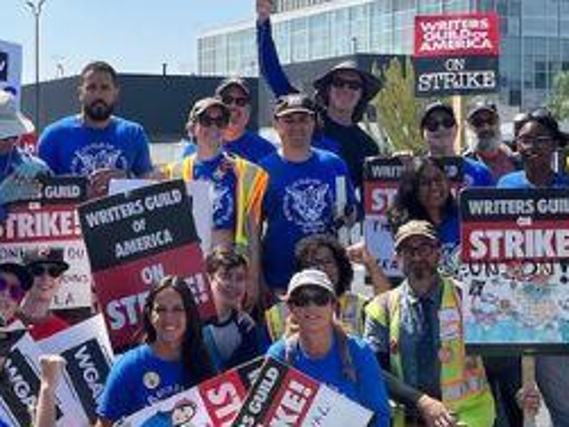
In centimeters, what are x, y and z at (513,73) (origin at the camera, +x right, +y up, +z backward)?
(1536, 939, -8282)

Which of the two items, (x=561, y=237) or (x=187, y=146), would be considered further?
(x=187, y=146)

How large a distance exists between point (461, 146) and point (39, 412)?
240 inches

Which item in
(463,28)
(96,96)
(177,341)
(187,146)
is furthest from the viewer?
(463,28)

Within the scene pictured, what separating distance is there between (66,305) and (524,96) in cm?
7854

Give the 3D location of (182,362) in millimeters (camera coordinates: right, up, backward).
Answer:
(-514, -750, -5889)

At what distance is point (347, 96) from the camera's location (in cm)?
825

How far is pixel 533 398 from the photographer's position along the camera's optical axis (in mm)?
6040

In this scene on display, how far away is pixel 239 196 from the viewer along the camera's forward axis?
7.25 meters

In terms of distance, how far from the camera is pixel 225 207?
23.8 feet

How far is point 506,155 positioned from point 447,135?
1.93 ft

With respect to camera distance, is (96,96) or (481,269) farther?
(96,96)

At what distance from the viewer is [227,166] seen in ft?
23.9

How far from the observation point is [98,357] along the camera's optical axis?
19.9 feet

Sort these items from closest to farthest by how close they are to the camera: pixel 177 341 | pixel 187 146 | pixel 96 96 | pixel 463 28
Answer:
pixel 177 341, pixel 96 96, pixel 187 146, pixel 463 28

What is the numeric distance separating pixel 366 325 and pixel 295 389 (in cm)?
114

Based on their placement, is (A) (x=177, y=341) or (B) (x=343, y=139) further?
(B) (x=343, y=139)

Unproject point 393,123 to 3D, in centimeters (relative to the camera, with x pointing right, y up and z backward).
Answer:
(357, 296, -4008)

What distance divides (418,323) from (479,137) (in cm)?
265

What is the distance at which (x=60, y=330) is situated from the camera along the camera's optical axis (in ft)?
20.2

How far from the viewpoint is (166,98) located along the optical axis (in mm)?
60994

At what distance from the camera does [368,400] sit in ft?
19.0

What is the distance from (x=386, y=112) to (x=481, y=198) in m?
34.4
